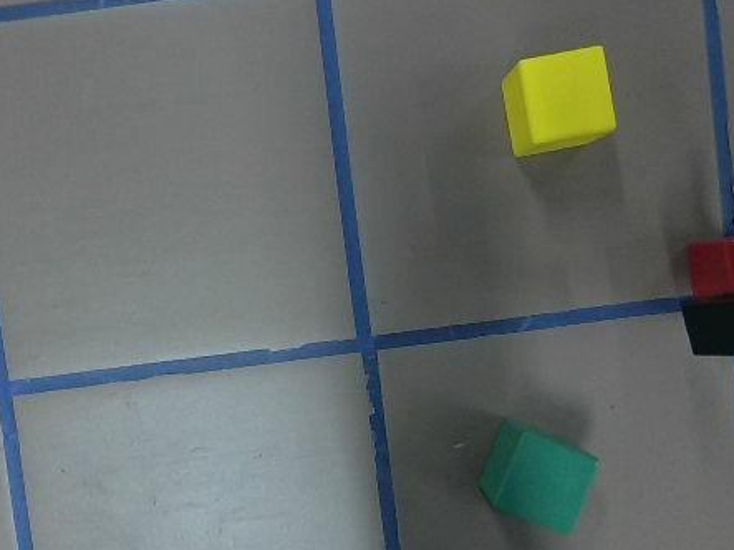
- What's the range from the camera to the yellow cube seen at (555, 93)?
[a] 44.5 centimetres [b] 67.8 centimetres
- a
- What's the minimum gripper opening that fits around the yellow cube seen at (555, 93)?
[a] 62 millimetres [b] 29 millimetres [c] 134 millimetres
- a
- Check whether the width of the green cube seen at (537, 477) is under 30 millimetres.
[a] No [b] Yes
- a
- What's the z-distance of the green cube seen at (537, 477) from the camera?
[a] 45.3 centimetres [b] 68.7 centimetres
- a
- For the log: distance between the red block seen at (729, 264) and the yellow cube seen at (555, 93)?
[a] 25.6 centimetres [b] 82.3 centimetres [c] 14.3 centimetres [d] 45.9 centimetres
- c
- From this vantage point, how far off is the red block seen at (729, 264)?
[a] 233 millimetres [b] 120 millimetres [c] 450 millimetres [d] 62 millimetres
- c
